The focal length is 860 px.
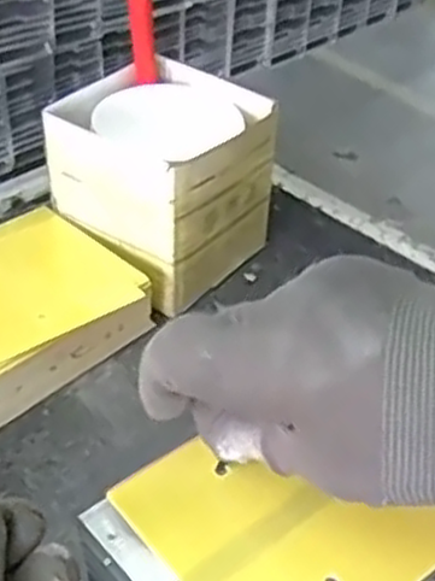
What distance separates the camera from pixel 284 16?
0.85 meters

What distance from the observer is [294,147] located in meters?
0.73

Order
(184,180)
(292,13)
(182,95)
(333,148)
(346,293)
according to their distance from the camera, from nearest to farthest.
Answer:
(346,293) < (184,180) < (182,95) < (333,148) < (292,13)

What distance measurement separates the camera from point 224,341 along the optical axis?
0.28 m

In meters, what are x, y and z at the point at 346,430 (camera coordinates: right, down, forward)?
(0.040, 0.043, 0.268)

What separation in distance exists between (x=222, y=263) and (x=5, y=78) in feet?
0.75

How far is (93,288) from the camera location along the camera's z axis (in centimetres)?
50.6

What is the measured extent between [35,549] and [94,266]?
250 millimetres

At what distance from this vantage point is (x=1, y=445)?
467 mm

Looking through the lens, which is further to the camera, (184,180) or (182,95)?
(182,95)

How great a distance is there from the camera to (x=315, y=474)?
29.2 centimetres

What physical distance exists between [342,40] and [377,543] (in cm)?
71.8

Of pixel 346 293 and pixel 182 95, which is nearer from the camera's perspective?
pixel 346 293

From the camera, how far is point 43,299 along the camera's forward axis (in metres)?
0.50

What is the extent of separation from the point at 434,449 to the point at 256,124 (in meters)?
0.33

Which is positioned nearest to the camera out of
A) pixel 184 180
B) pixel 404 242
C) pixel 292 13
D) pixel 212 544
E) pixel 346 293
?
pixel 346 293

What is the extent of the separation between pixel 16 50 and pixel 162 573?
1.493 feet

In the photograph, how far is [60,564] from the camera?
288 mm

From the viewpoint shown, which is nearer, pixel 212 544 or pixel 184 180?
pixel 212 544

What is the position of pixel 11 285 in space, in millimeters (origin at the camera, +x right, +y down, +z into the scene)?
(-121, -3, 502)

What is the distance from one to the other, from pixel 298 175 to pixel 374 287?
0.42m

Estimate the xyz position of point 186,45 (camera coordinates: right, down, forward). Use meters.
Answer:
(-0.029, -0.226, 0.793)

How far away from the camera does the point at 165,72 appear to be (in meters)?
0.59
